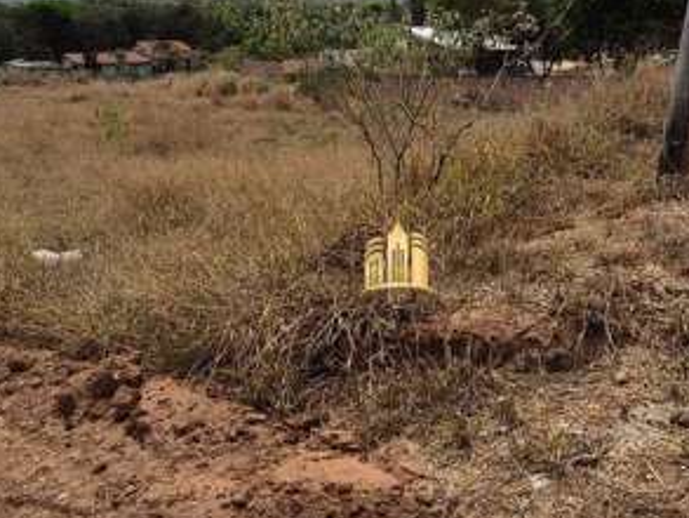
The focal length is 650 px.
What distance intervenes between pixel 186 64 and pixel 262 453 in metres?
42.5

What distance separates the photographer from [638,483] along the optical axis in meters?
2.01

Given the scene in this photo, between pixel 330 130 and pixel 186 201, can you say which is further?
pixel 330 130

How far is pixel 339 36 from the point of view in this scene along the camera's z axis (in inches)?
179

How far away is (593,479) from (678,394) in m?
0.56

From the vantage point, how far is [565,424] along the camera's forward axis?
230 cm

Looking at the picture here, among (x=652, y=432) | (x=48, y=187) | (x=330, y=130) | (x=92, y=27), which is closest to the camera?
(x=652, y=432)

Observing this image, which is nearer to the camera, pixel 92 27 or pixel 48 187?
pixel 48 187

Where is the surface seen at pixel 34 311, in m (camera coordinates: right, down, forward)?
(-1.72, 0.29, 3.80)

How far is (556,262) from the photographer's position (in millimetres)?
3227

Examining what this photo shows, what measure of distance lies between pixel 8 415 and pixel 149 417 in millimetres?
758

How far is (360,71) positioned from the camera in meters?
4.26

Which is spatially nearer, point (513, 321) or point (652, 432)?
point (652, 432)

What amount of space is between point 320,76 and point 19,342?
105 inches

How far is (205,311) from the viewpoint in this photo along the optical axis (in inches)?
127

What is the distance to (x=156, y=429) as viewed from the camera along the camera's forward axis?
274cm

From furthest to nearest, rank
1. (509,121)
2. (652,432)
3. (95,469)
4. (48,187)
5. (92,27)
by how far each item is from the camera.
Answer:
(92,27)
(48,187)
(509,121)
(95,469)
(652,432)

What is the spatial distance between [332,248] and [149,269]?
3.82 ft

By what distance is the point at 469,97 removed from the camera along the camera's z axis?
5.79 metres

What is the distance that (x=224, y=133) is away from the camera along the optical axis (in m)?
12.6

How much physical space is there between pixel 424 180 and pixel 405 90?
582mm

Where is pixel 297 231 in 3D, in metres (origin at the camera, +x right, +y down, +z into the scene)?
(-0.25, -0.15, 3.68)

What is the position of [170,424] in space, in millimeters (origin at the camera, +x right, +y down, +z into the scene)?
(-699, 676, 2736)
